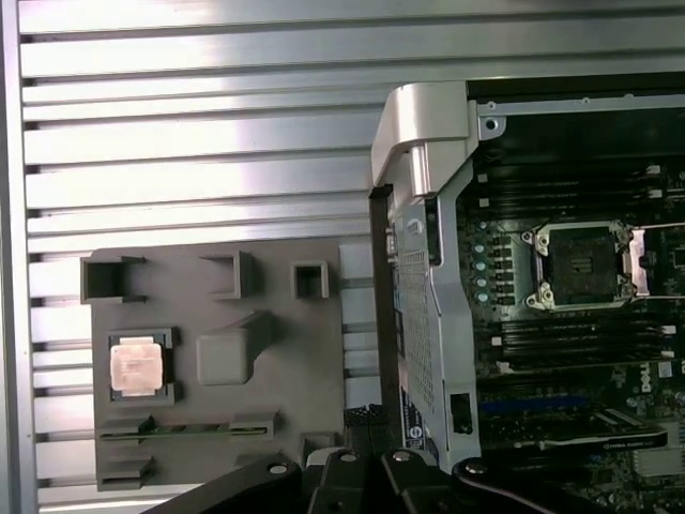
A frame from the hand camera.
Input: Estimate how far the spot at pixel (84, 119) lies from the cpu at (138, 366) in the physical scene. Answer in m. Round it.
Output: 0.23m
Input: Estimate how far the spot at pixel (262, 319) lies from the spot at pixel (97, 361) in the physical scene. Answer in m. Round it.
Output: 0.16m
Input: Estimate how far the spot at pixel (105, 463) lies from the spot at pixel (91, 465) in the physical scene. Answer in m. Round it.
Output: 0.02m
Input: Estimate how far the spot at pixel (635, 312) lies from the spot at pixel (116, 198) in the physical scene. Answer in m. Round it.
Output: 0.47m
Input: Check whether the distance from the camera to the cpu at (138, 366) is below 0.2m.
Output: nope
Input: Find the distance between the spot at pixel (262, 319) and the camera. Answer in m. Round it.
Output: 0.34m
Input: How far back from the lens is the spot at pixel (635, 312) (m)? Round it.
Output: 0.36m
